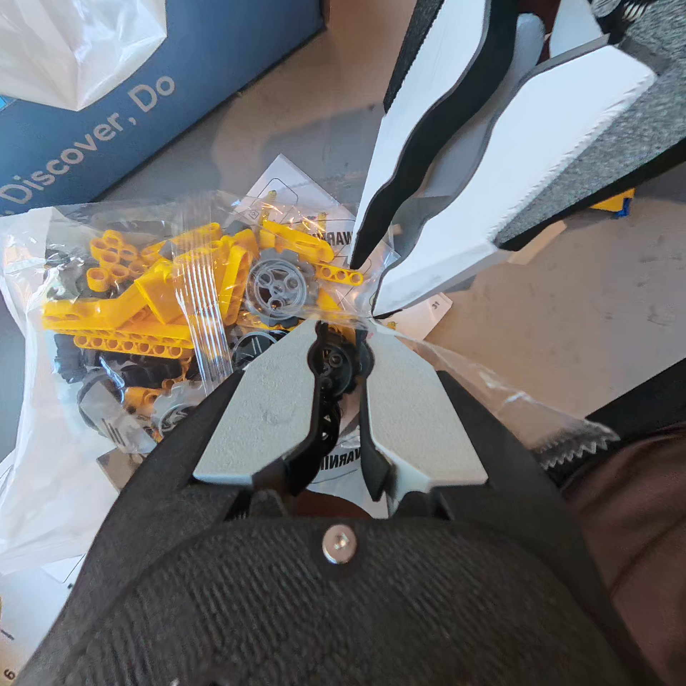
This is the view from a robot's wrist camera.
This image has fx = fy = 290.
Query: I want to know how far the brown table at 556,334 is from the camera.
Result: 0.16 metres.
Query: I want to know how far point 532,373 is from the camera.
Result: 0.17 metres.
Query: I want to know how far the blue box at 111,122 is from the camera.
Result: 0.13 metres.
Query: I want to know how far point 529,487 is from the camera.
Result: 0.06 metres.
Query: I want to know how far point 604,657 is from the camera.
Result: 0.04 metres.
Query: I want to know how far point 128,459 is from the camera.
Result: 0.12 metres.
